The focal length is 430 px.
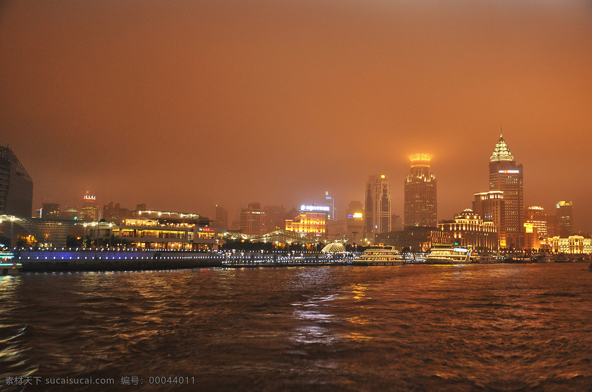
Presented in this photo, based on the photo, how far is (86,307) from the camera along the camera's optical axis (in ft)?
109

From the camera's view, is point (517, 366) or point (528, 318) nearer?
point (517, 366)

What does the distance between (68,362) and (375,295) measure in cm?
3406

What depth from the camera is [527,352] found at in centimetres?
2150

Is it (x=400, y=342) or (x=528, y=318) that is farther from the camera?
(x=528, y=318)

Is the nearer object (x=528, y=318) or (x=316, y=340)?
(x=316, y=340)

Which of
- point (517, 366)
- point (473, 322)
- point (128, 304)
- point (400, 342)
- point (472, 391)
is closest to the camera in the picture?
point (472, 391)

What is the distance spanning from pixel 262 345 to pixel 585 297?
44.8 m

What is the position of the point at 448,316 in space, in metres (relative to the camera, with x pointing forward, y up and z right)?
(32.53, -9.06, 11.47)

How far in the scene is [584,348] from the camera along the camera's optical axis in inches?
885

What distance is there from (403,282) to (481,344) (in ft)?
157

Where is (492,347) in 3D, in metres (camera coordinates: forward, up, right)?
(22.39, -7.85, 10.20)

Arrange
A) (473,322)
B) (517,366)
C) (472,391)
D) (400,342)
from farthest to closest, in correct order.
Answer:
(473,322), (400,342), (517,366), (472,391)

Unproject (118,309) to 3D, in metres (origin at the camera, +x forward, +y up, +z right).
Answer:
(32.75, -8.63, -13.46)

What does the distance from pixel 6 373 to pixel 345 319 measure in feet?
65.1

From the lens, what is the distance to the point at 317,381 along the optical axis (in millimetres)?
16016

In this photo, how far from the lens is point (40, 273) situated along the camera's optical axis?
74.4m

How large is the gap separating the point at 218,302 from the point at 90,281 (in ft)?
96.4

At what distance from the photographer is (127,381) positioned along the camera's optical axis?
1584 centimetres

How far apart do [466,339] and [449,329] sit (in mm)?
2989

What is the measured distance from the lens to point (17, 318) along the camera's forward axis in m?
28.2

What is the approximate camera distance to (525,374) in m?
17.7

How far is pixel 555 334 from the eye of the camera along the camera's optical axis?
2623 cm
